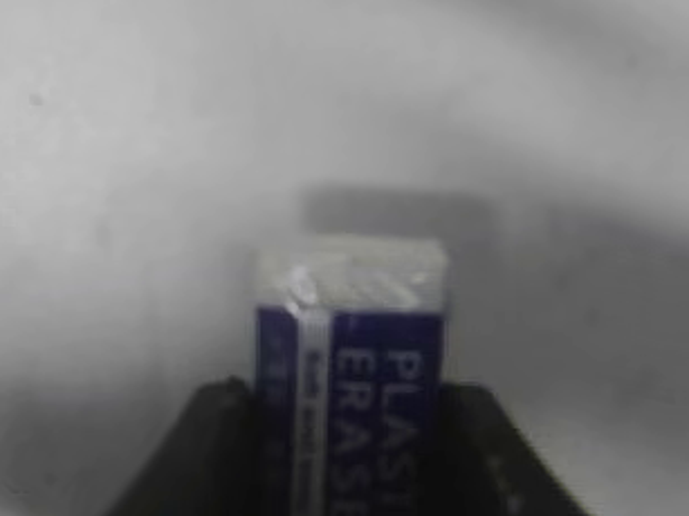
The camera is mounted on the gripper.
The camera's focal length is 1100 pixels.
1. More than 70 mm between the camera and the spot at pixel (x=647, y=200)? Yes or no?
yes
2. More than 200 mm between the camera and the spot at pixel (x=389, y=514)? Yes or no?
no
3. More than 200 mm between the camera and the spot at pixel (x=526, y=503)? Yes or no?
no
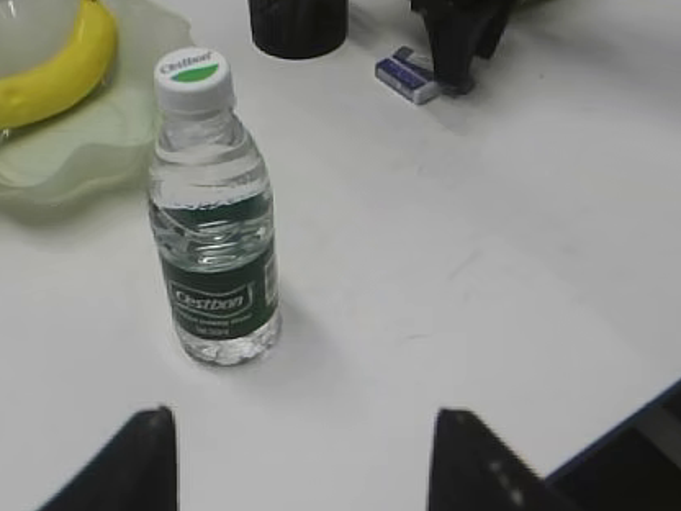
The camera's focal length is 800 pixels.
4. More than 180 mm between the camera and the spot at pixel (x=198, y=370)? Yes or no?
yes
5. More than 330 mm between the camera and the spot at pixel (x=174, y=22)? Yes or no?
yes
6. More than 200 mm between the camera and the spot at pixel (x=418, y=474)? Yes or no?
yes
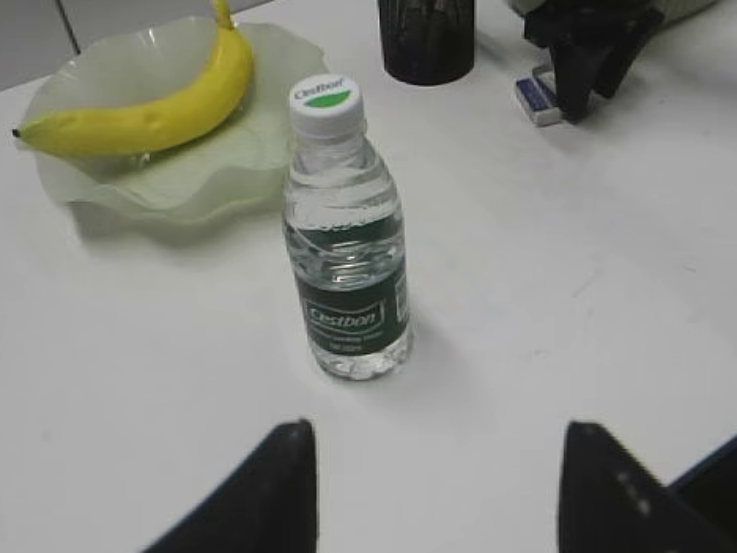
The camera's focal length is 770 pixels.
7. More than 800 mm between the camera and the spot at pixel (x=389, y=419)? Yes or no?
no
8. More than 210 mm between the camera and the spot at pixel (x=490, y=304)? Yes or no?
yes
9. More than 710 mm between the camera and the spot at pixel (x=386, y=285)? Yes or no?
no
